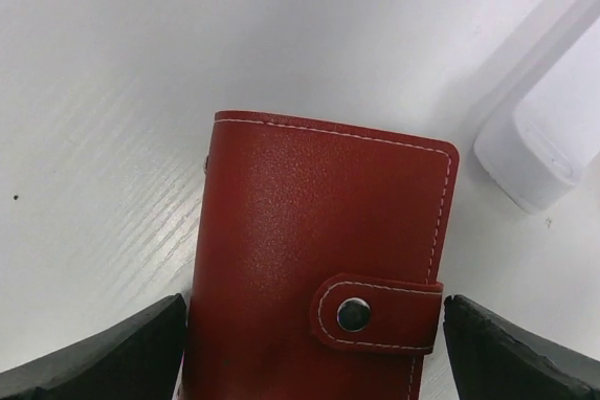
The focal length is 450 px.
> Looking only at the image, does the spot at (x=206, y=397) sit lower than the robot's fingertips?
yes
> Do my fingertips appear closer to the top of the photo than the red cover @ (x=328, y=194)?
no
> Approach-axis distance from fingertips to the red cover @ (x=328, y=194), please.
~0.9 cm
